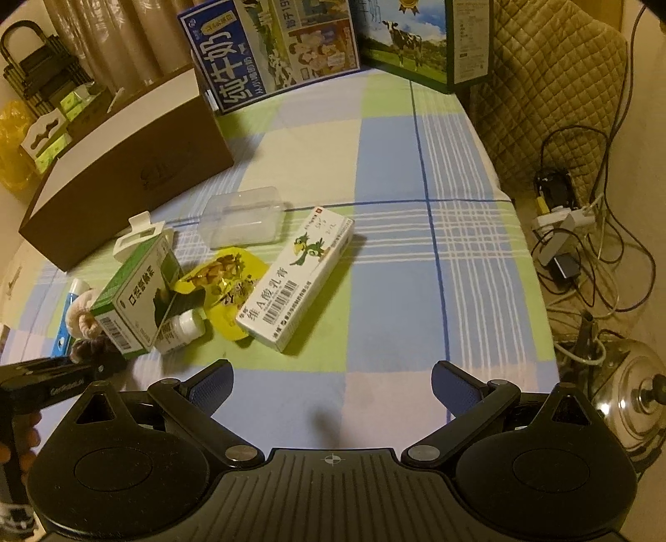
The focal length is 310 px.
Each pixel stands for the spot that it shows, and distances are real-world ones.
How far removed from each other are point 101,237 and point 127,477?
453 mm

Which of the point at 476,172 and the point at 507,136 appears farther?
the point at 507,136

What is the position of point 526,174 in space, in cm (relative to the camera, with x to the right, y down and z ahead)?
(48.0, -28.1, 62.7)

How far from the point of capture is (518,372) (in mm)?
196

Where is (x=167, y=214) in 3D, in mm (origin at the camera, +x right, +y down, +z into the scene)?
(-222, -99, 369)

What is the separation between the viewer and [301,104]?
0.449 metres

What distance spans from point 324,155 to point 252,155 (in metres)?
0.107

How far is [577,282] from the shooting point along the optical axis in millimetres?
516

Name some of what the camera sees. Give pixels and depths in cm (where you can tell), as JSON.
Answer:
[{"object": "power strip", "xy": [566, 224], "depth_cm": 46.8}, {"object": "small white bottle", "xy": [180, 330], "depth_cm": 24.5}, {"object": "clear plastic tub", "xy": [241, 217]}, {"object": "quilted chair", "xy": [549, 79], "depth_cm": 42.3}, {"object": "yellow packet", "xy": [225, 278], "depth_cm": 26.8}, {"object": "steel pot", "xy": [632, 400]}]

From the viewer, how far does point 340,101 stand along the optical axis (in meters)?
0.432

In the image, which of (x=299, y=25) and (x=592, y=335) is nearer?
(x=592, y=335)

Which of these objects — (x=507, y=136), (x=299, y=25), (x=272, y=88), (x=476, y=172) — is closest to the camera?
(x=476, y=172)

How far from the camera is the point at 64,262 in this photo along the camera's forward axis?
351 mm

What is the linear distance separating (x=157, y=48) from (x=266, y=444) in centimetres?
189.8

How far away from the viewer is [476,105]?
0.515 m

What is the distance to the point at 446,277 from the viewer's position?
0.816 ft

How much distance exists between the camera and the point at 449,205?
0.945 feet

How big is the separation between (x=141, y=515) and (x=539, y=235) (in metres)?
0.761
